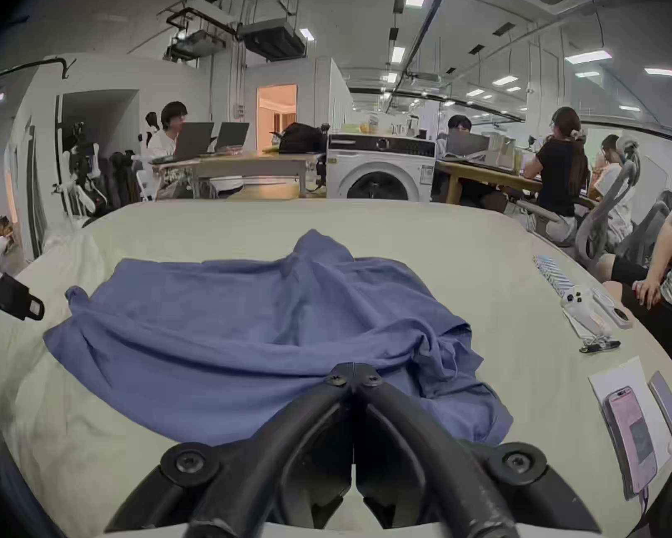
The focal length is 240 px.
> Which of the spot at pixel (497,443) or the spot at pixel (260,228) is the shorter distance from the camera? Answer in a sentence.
Between the spot at pixel (260,228) and the spot at pixel (497,443), the nearer to the camera turns out to be the spot at pixel (497,443).
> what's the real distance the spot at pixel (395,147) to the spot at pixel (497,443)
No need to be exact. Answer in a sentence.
The distance separating the spot at pixel (395,147) and the spot at pixel (497,443) is roughly 1247mm.
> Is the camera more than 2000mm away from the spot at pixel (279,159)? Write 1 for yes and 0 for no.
0
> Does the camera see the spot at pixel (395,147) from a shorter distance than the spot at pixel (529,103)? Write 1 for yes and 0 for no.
1
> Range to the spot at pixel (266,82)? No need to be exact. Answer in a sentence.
In camera coordinates, the spot at pixel (266,82) has a depth of 4623mm.
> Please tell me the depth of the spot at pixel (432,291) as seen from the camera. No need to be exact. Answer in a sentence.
Relative to the camera, the spot at pixel (432,291) sits at a depth of 367mm.
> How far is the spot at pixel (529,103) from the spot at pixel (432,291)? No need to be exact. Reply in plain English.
Straight-line distance, the spot at pixel (529,103) to the spot at pixel (432,291): 7031mm.
